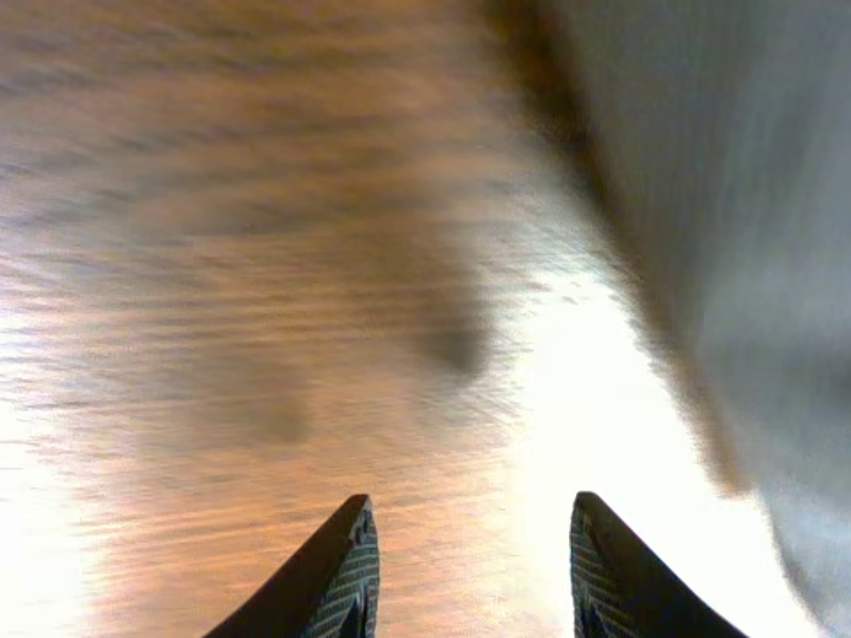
Q: how far are the fingertips from the grey cloth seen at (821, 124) in inches? Tell me briefly.
About 3.4 inches from the grey cloth.

